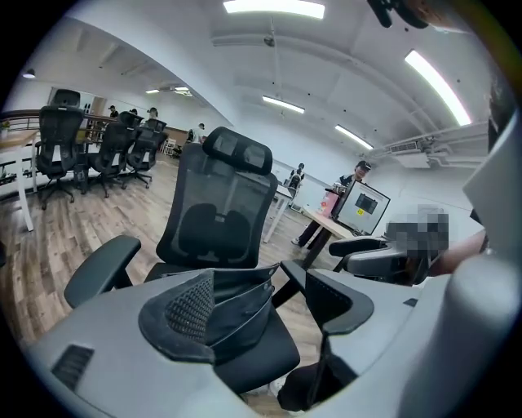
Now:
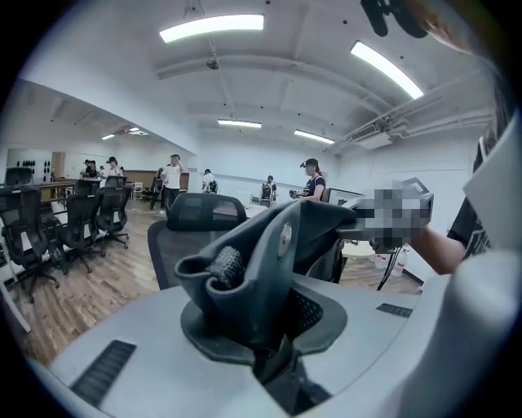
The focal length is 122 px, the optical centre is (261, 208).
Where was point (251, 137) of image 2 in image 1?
[292, 122]
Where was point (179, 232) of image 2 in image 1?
[211, 158]
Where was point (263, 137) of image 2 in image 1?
[304, 125]
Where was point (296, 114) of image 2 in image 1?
[342, 110]
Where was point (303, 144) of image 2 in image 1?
[342, 143]
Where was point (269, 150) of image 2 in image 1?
[306, 139]
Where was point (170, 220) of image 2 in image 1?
[206, 144]
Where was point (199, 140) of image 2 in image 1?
[240, 112]
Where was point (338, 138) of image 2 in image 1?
[378, 146]
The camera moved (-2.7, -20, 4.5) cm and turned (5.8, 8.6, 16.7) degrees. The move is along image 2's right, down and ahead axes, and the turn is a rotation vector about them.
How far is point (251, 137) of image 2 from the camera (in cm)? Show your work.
In image 1: (292, 122)
Lens distortion: too large to triangulate
Depth: about 427.5 cm
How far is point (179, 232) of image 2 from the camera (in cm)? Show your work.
In image 1: (211, 158)
Lens distortion: too large to triangulate
Depth: about 47.1 cm
